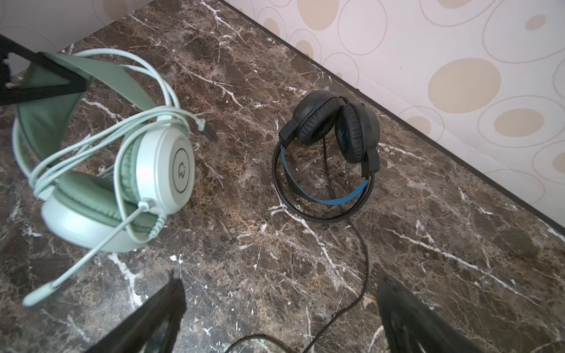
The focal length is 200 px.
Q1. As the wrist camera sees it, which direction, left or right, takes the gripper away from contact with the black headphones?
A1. Left

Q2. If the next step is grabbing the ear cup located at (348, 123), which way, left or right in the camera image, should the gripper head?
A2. Right

